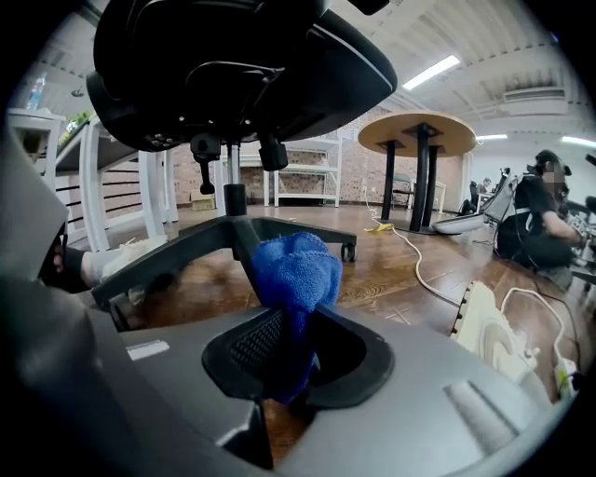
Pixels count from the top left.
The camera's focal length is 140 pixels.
Does the cloth at pixel 295,269 fall at a range of less than 2 inches from the camera?
A) No
B) Yes
A

What distance is the base legs at pixel 177,252 from the camera at?
A) 4.3 inches
B) 8.5 inches
B

Is the surface at 242,150 more distant from the camera than 40 inches?
A) No
B) Yes
B

depth from camera for the surface at 244,239
A) 9.7 inches
B) 4.6 inches
C) 43.9 inches
D) 20.6 inches
A

What's the distance to the surface at 327,191 from the camera position?
A) 104.3 inches
B) 50.6 inches
C) 149.7 inches
D) 72.7 inches
A

Say the depth of the surface at 209,311.
A) 0.9 inches
B) 4.2 inches
C) 1.9 inches
D) 9.2 inches
D

